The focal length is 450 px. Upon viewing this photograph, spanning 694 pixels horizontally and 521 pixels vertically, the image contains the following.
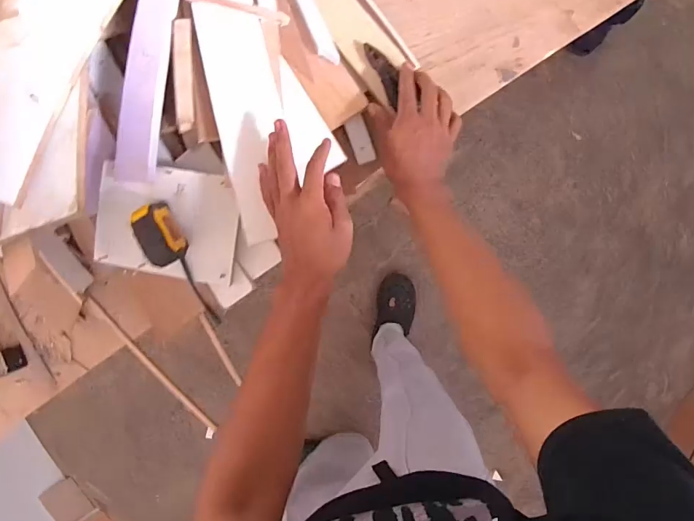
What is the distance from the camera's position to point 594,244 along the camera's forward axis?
4.425ft

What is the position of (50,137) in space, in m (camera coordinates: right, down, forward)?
(-0.365, -0.146, 0.448)

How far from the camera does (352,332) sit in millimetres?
1365

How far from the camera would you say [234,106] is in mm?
520

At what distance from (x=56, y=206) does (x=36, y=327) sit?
354 millimetres

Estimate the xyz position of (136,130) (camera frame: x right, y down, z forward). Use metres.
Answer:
(-0.274, -0.166, 0.519)

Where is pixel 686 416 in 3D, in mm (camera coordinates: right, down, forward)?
(1372, 660, 1340)

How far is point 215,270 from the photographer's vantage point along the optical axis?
0.584m

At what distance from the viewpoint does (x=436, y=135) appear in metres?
0.538

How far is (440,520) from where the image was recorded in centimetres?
34.4

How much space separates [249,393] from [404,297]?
94.0cm

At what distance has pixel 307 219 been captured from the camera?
460mm

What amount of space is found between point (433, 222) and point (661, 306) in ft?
4.560

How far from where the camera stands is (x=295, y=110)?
0.550m

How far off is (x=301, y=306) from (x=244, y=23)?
0.369 metres

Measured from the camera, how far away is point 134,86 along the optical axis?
51.0 centimetres
